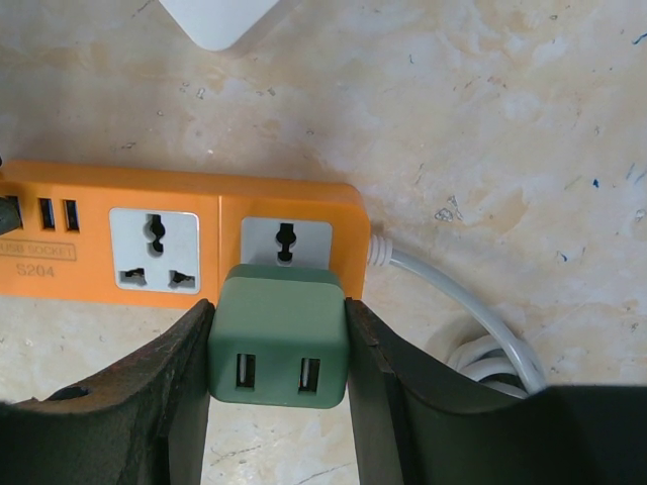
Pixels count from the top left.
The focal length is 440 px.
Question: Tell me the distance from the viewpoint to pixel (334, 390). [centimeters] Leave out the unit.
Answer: 12.3

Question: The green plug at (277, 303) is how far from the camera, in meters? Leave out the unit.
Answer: 0.132

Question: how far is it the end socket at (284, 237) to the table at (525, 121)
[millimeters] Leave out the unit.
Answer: 108

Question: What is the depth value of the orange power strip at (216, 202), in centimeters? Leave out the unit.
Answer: 15.7

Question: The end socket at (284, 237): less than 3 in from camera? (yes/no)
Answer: no

